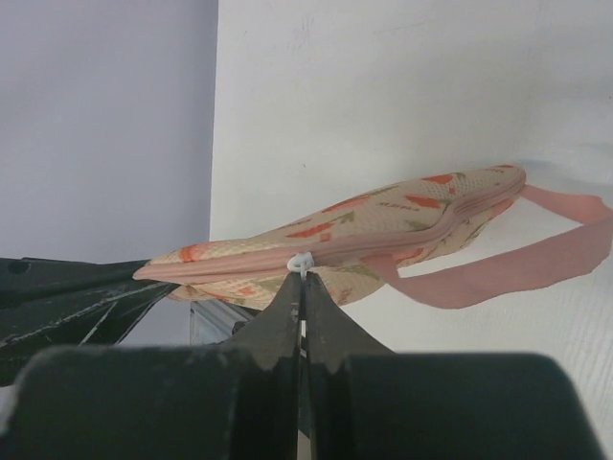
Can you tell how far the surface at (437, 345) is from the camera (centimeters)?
42.9 cm

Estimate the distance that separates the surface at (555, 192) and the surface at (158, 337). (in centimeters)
83.5 cm

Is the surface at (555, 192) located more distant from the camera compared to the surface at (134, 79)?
no

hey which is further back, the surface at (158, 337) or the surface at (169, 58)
the surface at (158, 337)

